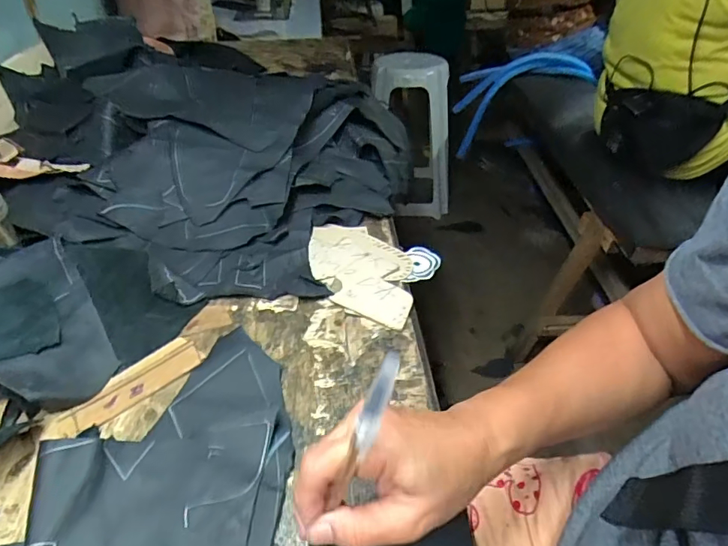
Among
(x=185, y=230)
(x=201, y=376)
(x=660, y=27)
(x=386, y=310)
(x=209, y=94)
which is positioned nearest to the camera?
(x=201, y=376)

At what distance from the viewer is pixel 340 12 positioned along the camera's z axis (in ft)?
7.69

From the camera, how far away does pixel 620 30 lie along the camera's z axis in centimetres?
100.6

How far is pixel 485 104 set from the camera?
1.76 meters

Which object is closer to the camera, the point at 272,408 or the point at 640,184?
the point at 272,408

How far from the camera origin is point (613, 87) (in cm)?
111.0

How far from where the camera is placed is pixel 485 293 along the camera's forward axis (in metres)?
1.59

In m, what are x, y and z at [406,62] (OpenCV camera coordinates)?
(0.149, -0.741, 1.689)

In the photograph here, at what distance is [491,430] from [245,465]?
6.89 inches

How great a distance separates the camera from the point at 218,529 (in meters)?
0.31

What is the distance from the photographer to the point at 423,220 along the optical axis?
190.3 centimetres

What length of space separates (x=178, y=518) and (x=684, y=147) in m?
1.16

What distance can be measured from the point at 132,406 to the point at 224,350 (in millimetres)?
84

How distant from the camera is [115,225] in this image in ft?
1.81

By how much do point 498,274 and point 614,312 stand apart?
1.29 meters

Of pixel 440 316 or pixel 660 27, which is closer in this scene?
pixel 660 27

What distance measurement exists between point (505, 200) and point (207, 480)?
1.83 meters

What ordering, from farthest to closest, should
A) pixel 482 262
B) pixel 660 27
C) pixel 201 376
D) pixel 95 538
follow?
pixel 482 262 → pixel 660 27 → pixel 201 376 → pixel 95 538

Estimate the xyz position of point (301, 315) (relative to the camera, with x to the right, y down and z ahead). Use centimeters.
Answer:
(-6.1, 4.1, 46.8)

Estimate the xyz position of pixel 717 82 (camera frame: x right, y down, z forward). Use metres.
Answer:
(0.706, -0.380, 0.957)

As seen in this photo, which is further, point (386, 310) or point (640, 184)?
point (640, 184)

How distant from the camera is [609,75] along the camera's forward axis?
1.13 meters

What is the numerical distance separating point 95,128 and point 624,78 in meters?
1.04
